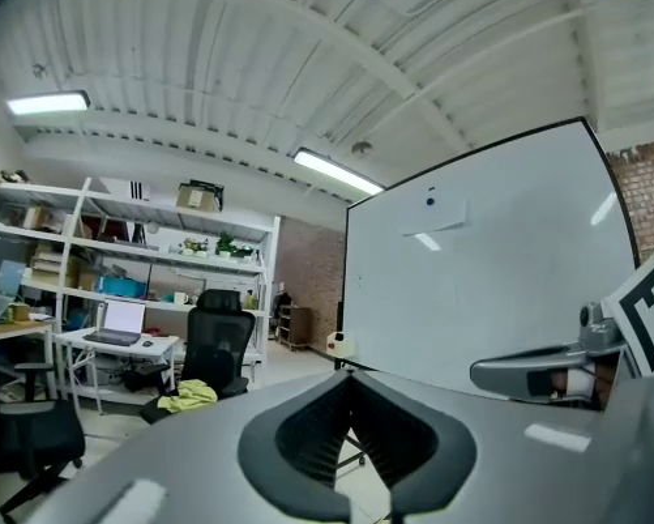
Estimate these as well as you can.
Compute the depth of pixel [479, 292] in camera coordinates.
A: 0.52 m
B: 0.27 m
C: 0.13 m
A
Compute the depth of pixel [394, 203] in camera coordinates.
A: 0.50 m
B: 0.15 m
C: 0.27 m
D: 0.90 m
D
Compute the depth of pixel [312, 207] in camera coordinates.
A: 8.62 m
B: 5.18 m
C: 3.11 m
C
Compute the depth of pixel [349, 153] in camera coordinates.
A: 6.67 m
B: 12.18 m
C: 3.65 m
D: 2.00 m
D
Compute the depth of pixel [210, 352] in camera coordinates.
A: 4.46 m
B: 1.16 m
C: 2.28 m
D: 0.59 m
B
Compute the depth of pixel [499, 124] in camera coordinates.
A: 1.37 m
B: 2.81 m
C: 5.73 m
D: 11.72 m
A
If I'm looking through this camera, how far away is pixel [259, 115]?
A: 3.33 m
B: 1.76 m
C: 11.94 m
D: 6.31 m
B
